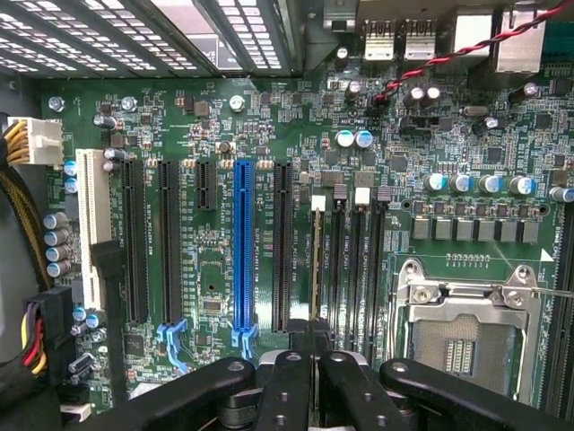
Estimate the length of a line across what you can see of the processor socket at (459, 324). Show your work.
Real size ≈ 7.5 cm
Edges: (391, 316), (537, 335)
Size in pixels = √((537 - 391)² + (335 - 316)²) = 147 px
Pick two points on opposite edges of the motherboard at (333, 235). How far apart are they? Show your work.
Real size ≈ 26.6 cm
Edges: (54, 239), (563, 232)
Size in pixels = √((563 - 54)² + (239 - 232)²) = 509 px
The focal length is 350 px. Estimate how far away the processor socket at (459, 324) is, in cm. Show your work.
Depth = focal length · real size / size in pixels = 350 · 7.5 / 147 = 17.9 cm
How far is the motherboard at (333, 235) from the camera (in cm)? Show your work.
Depth = focal length · real size / size in pixels = 350 · 26.6 / 509 = 18.3 cm
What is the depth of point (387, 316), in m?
0.185
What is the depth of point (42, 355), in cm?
16.9
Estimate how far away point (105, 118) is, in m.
0.179
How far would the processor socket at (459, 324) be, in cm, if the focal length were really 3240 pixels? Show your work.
Depth = focal length · real size / size in pixels = 3240 · 7.5 / 147 = 165.3 cm
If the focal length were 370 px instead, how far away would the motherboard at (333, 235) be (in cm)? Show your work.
Depth = focal length · real size / size in pixels = 370 · 26.6 / 509 = 19.3 cm
